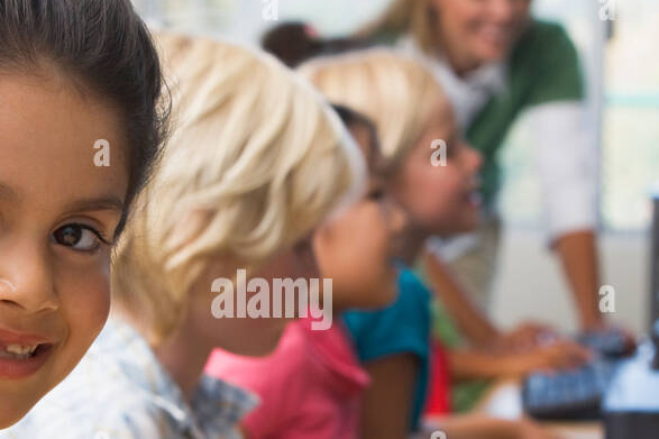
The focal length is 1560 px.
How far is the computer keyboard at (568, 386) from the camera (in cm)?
254.7
